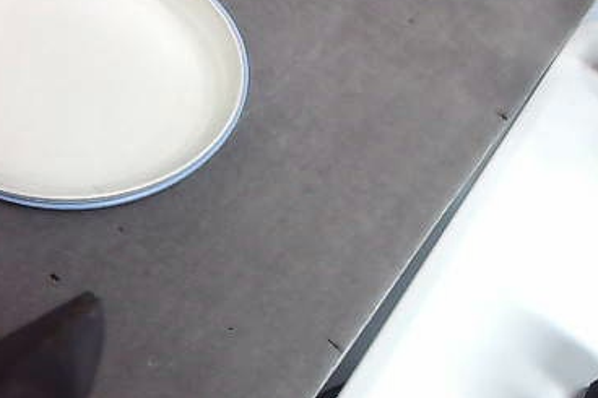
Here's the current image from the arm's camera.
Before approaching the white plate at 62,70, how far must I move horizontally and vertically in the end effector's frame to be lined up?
Shift 206 mm to the left and 59 mm down.
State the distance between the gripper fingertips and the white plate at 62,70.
I'd put it at 417 mm.
